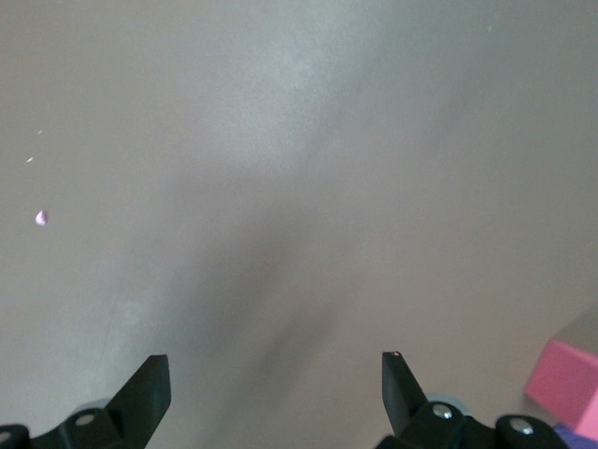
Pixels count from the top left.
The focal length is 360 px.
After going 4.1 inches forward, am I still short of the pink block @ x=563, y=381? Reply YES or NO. YES.
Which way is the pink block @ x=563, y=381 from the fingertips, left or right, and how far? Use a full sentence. Seen from the wrist camera, the pink block @ x=563, y=381 is offset from the fingertips by 25.6 centimetres right.
